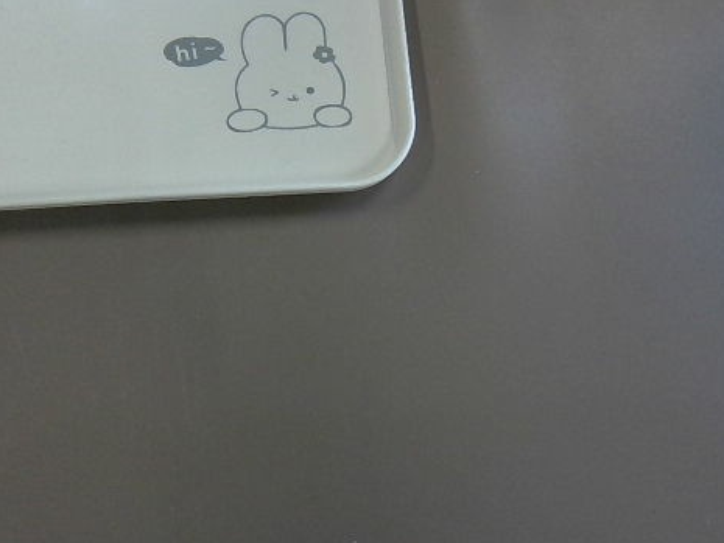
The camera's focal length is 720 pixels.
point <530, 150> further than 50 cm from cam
Nope
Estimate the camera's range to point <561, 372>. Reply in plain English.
Its depth is about 33.3 cm.
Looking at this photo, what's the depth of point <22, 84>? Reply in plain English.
Roughly 35.0 cm from the viewpoint.
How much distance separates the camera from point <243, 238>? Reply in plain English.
Around 34.0 cm.
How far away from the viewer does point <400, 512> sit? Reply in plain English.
Around 31.6 cm.
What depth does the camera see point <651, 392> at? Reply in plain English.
That's 33.2 cm.
